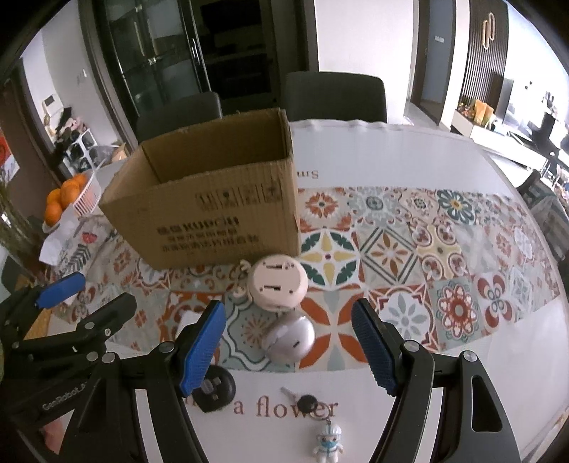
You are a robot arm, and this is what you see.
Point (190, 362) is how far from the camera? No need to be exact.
Estimated at 7 cm.
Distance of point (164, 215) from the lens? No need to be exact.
About 21 cm.
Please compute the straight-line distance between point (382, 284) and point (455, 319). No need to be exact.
It comes to 12 cm.
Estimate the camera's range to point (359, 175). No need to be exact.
Close to 39 cm.
